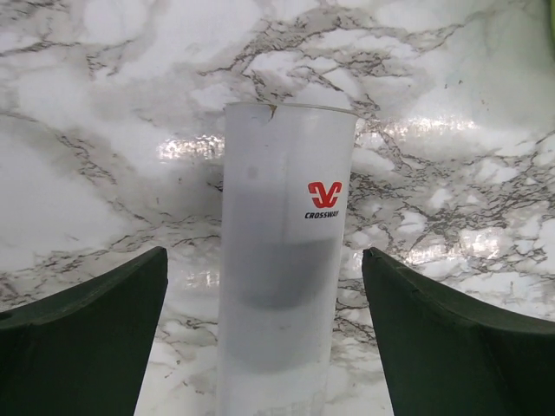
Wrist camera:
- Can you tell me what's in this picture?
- A whitish tube with a small red logo lies on a marble-patterned surface between two dark gripper fingers.
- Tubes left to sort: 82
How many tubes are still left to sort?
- 82 tubes
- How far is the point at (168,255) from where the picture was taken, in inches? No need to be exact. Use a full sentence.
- Looking through the camera, the point at (168,255) is about 9in away.
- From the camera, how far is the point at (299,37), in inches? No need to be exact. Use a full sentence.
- Along the camera's viewing axis, the point at (299,37) is 8in out.
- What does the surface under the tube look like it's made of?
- It looks like white marble with grey veins, or something printed to resemble it.
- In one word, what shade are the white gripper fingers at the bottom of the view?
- Black
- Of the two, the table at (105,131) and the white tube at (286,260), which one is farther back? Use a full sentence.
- Seen from the camera, of the table at (105,131) and the white tube at (286,260) the further one is the table.
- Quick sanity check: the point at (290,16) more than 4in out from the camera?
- yes
